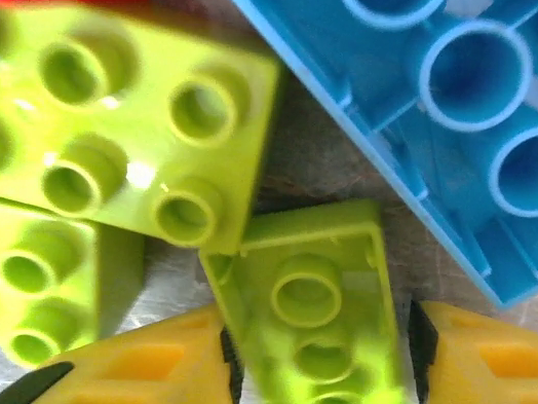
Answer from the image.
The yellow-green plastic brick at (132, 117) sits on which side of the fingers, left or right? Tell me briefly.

Easy: left.

